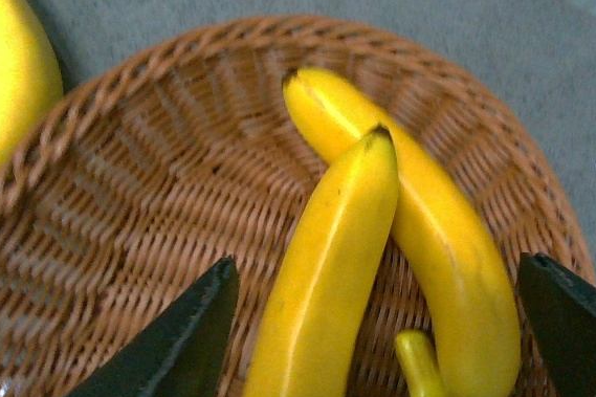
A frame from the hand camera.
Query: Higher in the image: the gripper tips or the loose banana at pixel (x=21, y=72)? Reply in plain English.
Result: The loose banana at pixel (x=21, y=72) is higher in the image.
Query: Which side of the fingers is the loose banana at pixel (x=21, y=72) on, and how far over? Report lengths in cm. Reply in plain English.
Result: About 16.2 cm left.
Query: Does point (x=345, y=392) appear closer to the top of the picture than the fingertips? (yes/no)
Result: No.
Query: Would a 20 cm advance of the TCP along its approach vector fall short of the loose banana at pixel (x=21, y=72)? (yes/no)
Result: no
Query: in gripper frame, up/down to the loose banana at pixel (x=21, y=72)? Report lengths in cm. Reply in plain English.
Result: Move 1.0 cm up.
